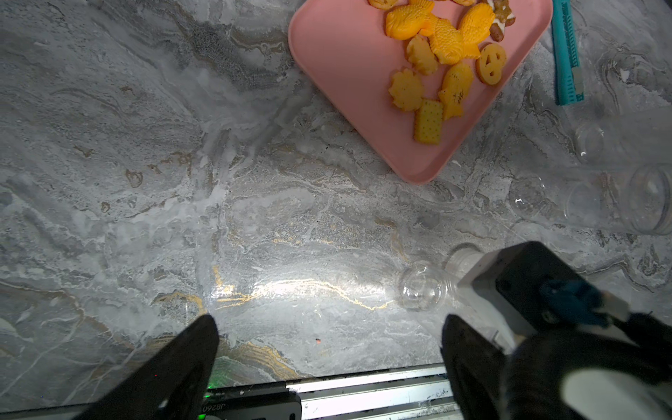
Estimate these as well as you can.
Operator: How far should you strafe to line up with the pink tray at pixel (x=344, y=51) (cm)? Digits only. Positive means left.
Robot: -1.5
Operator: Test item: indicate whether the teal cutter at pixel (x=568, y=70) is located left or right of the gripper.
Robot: right
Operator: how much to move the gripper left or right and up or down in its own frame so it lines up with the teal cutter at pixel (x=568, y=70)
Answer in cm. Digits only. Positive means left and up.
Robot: -32.4, 8.9
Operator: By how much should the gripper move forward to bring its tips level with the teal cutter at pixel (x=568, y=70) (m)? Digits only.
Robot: 0.296
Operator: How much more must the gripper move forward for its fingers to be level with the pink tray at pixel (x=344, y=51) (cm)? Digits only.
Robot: 23.2
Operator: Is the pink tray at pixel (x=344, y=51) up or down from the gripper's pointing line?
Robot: up
